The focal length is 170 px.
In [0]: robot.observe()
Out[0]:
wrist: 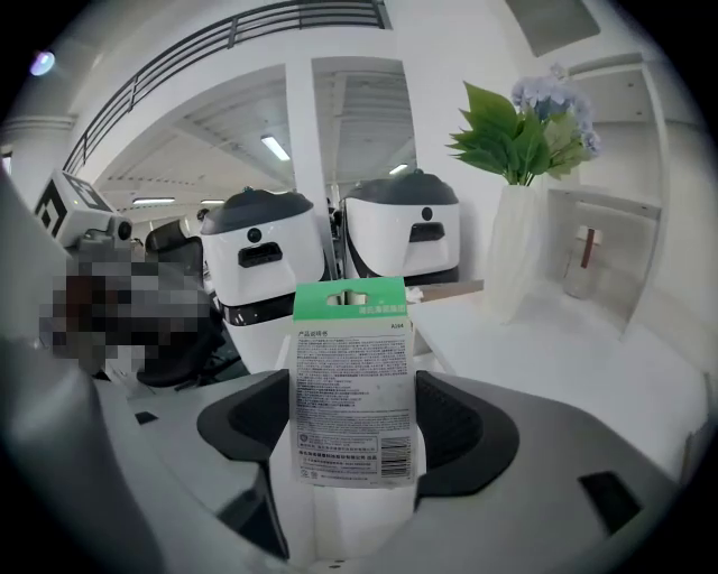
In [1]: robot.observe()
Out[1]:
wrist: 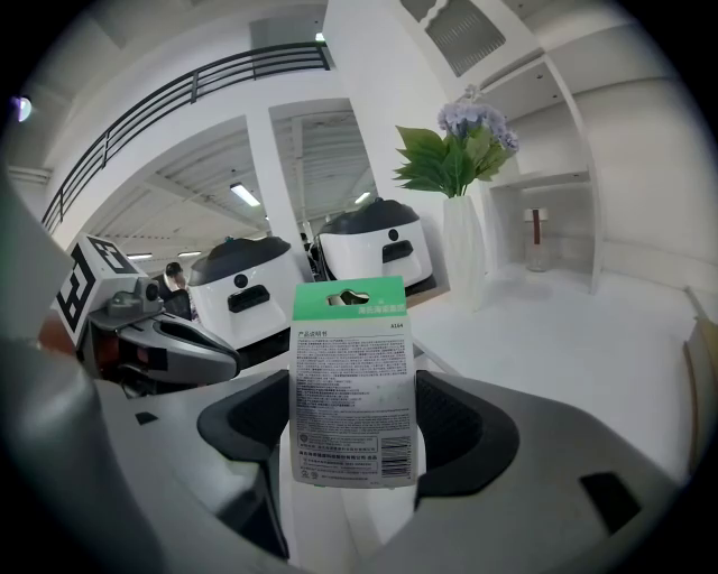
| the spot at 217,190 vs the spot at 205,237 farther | the spot at 205,237 |
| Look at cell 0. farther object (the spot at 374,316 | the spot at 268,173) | the spot at 268,173 |
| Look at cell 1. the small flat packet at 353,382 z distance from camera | 80 millimetres |
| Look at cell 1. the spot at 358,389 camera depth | 79 millimetres |
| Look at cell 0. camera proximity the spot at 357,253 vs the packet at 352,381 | the packet at 352,381 |
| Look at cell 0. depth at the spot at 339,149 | 3038 millimetres |
